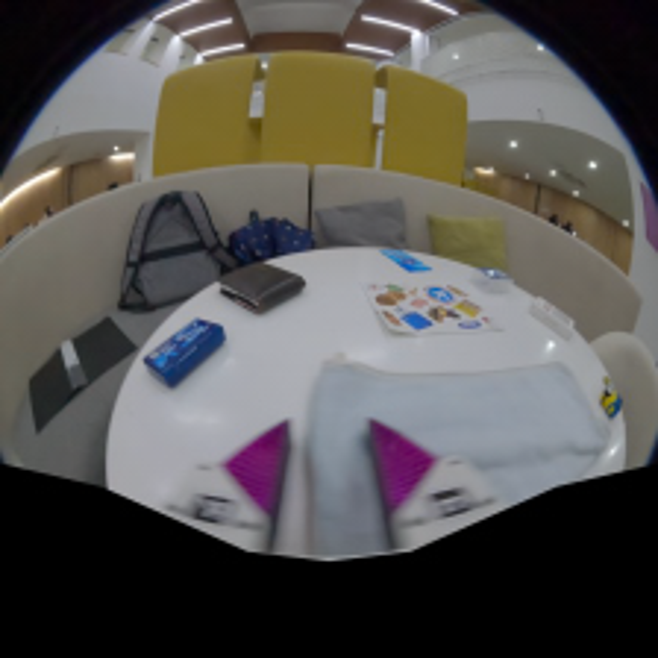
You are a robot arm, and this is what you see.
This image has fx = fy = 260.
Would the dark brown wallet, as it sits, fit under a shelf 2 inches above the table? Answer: yes
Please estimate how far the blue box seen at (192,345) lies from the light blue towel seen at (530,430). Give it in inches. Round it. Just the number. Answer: 14
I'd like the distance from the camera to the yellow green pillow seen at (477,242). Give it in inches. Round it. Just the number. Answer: 39
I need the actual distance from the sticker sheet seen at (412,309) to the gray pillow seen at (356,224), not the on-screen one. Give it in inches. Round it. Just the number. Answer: 30
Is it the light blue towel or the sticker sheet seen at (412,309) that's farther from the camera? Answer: sticker sheet
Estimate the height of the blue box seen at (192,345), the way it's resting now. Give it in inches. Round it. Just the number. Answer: 1
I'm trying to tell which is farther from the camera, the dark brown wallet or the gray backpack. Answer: gray backpack
